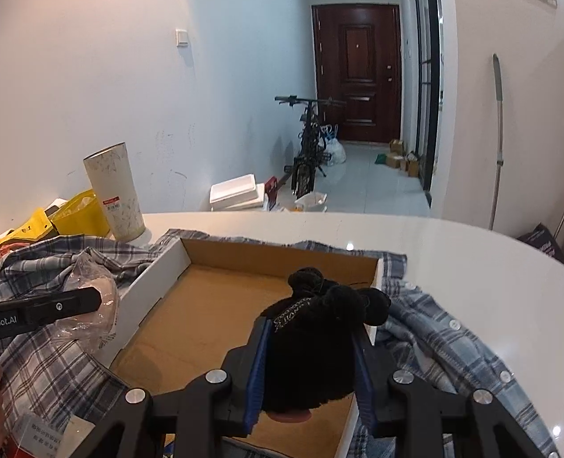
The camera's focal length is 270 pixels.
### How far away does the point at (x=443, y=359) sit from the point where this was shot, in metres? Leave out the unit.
0.161

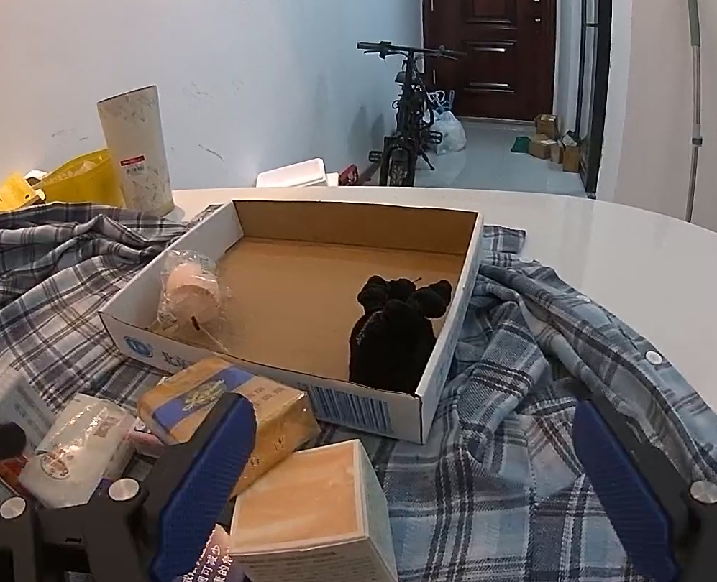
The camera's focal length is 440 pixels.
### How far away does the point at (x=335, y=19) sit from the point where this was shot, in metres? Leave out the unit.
1.907

